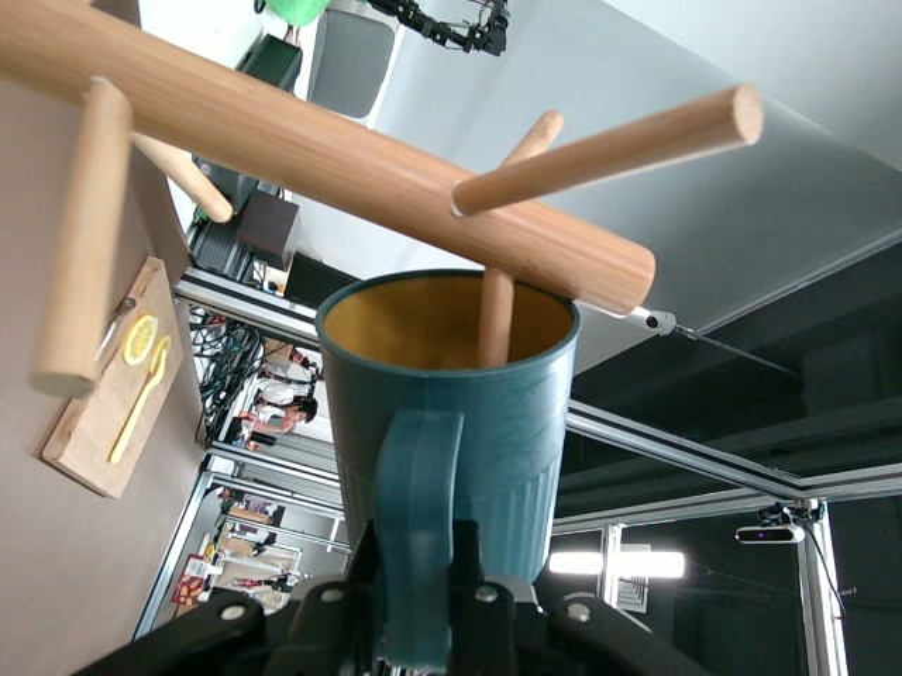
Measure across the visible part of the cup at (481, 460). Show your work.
Physical size: about 6.7 cm
Edge pixels: (341, 482), (561, 449)
Apparent size = sqrt((561 - 341)^2 + (482 - 449)^2) = 222 px
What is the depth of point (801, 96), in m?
2.142
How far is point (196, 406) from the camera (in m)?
1.304
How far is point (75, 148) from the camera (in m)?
0.389
